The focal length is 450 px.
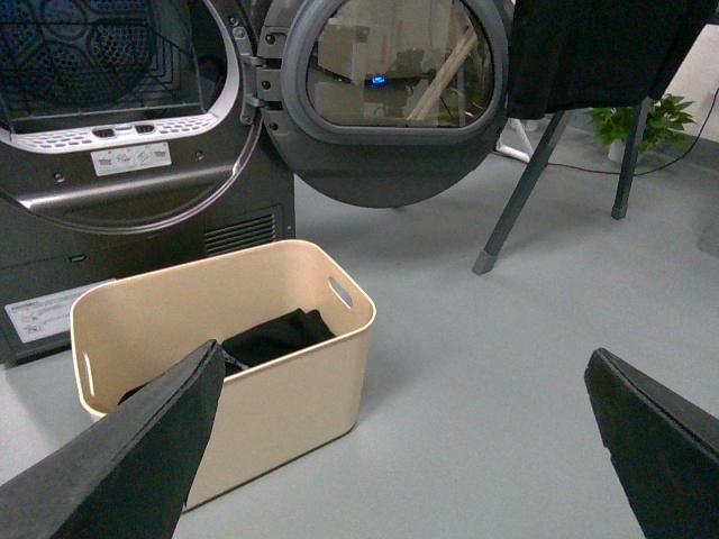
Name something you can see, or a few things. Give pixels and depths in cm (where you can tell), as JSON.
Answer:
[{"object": "crumpled black cloth", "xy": [275, 334]}, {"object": "hamper", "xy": [287, 393]}, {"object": "dark grey front-loading dryer", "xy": [124, 191], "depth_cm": 79.2}]

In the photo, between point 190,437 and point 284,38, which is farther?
point 284,38

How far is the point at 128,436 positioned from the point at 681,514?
92mm

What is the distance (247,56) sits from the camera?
30.99 inches

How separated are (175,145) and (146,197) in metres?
0.108

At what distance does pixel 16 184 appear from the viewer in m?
0.711

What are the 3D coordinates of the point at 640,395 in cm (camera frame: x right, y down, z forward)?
(5.3, 2.2, 8.3)

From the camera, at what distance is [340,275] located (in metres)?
0.716

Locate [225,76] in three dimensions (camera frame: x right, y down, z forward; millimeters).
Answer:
(-262, -391, 875)

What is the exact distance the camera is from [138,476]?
7.0cm

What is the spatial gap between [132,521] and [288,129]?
0.826 m

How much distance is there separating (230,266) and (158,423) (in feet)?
2.296

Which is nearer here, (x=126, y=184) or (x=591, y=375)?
(x=591, y=375)

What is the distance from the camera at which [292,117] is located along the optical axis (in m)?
0.811

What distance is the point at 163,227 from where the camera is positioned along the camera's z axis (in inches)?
33.36

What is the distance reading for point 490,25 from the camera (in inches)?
34.51

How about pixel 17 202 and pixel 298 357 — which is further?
pixel 17 202

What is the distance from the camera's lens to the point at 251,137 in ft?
2.819
